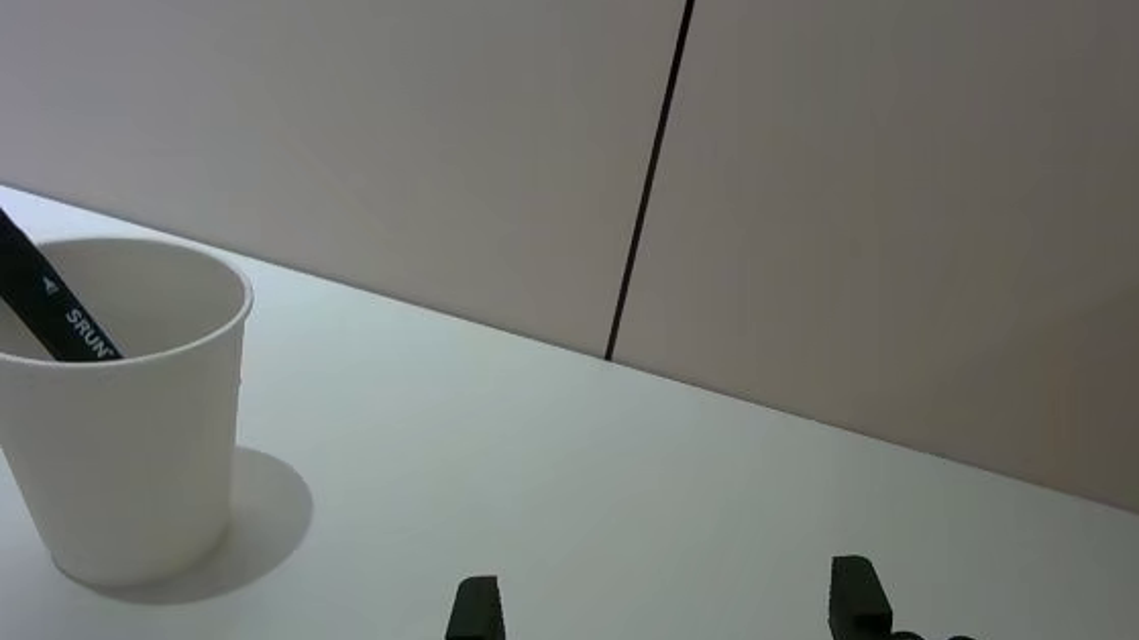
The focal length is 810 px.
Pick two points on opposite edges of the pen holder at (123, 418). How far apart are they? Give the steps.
Real size ≈ 13.3 cm
Edges: (98, 588), (133, 239)
Size in pixels = sqrt((133 - 98)^2 + (588 - 239)^2) = 351 px
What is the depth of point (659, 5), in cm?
40.3
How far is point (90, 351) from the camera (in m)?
0.288
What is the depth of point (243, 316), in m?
0.277
